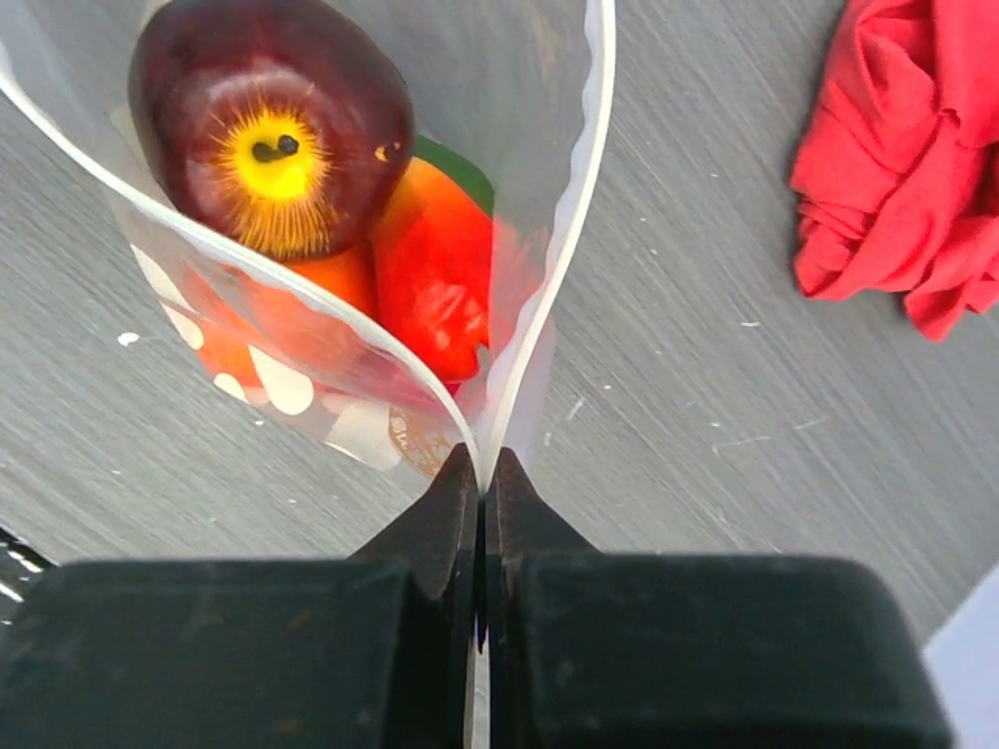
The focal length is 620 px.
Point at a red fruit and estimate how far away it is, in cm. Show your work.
Location: (272, 113)
Endpoints: (138, 130), (412, 130)
Apparent span = 412 - 138 = 274 px
Real span ~ 6.4 cm
Depth = focal length * real span / apparent span = 620 * 6.4 / 274 = 14.5 cm
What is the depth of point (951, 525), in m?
0.50
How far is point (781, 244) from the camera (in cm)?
41.5
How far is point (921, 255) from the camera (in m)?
0.38
